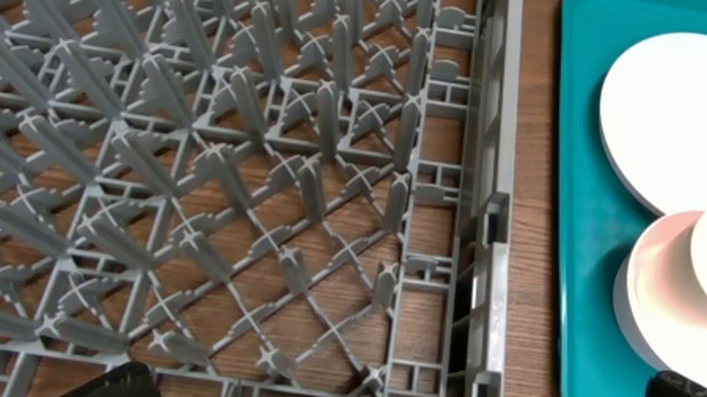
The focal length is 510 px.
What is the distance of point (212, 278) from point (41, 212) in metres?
0.125

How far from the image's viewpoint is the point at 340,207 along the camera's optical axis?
371 mm

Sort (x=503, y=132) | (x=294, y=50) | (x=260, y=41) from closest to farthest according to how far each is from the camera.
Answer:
(x=503, y=132), (x=260, y=41), (x=294, y=50)

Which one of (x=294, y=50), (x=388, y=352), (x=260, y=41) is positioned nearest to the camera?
(x=388, y=352)

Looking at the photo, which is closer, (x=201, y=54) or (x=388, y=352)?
(x=388, y=352)

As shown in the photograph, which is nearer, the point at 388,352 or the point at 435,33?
the point at 388,352

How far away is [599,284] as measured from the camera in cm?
35.2

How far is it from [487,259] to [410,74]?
0.580ft

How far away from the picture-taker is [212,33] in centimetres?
42.0

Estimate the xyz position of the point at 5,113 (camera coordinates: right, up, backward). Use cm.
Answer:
(-24.2, 5.9, -38.1)

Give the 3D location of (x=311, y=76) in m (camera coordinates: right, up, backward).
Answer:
(-0.032, 0.096, -0.409)

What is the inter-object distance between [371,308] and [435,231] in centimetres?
7.5

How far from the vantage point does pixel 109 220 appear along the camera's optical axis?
11.39 inches

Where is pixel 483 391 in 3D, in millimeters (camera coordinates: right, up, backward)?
(65, -97, -248)

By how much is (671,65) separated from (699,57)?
0.027 metres

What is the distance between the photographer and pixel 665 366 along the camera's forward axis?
0.286 meters

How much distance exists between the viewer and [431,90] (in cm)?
39.9

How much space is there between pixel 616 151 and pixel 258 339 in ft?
0.971

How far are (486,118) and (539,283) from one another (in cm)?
12.5

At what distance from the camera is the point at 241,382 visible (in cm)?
31.5

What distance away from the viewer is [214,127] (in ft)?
1.259

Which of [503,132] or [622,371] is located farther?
[622,371]

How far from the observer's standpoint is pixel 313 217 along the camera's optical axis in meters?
0.355
